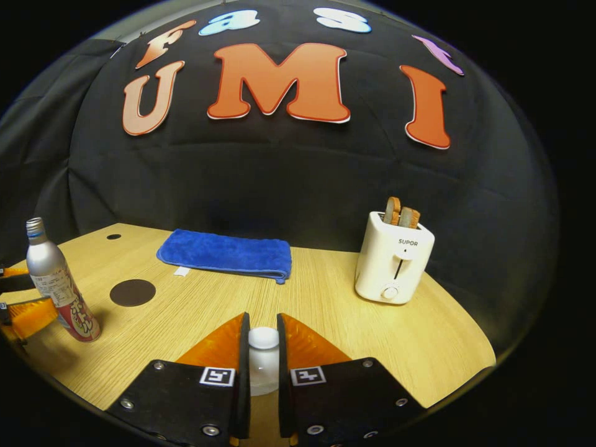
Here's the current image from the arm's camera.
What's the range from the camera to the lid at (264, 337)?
About 10.1cm.
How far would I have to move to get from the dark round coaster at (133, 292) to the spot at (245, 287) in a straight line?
They're about 21.8cm apart.
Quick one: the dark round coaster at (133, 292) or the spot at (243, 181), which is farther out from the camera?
It would be the spot at (243, 181).
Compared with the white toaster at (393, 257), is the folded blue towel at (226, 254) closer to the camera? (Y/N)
N
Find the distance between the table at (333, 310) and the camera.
The camera is 30.7cm from the table at (333, 310).
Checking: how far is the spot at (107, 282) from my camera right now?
The depth is 23.5cm.
